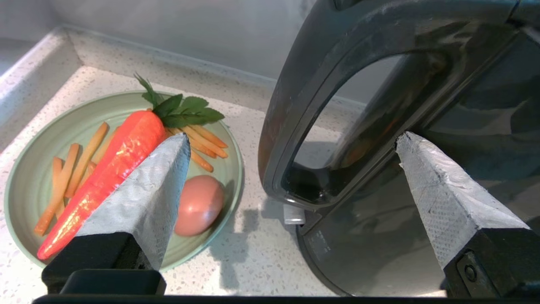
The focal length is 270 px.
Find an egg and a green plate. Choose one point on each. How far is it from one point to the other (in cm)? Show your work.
Egg: at (198, 204), depth ~ 24.2 cm
Green plate: at (38, 143), depth ~ 26.5 cm
Offset across the image ~ 17.3 cm
Depth offset = 26.5 - 24.2 = 2.3 cm
Total distance = sqrt(offset across the image**2 + depth offset**2) = sqrt(17.3**2 + 2.3**2) = 17.5 cm
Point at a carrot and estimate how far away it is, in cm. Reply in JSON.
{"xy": [122, 156], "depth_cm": 24.7}
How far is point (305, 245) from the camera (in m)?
0.250
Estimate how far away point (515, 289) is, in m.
0.063
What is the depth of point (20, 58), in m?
0.291
